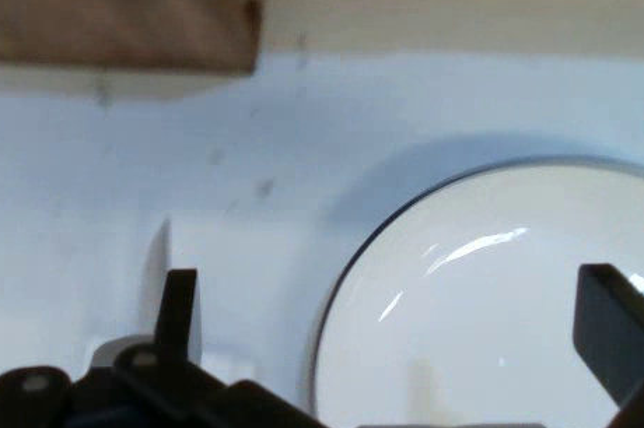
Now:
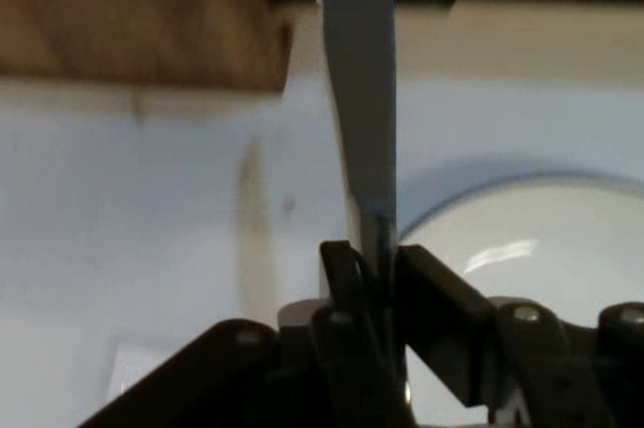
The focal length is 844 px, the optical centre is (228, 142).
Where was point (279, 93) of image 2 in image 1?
[251, 71]
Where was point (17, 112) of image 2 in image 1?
out of view
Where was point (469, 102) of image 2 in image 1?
[449, 80]
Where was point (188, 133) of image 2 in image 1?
[152, 118]
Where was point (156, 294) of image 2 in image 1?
[122, 290]
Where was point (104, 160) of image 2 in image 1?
[65, 147]
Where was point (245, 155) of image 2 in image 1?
[213, 141]
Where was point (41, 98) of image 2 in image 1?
out of view
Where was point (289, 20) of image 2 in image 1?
out of view
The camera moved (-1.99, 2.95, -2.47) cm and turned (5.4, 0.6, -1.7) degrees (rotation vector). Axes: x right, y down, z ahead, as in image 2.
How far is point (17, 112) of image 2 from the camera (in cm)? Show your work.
Same point in image 1: out of view, so can't triangulate
Depth ≈ 44.6 cm
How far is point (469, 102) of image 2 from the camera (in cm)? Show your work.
Same point in image 1: (449, 80)
Lens distortion: small
With the camera's turn undone = (449, 80) rotated by (-5.4, -0.6, 1.7) degrees = (440, 166)
Parallax in y = 166 − 102 = 64 px
Pixels from centre = 166 − 142 = 24 px
Depth = (focal length × move down − pixels from centre × move ahead) ÷ parallax = (844 × 2.95 − 24 × (-2.47)) ÷ 64 = (2489.8 − (-59.28)) ÷ 64 = 2549.08 ÷ 64 = 39.8 cm
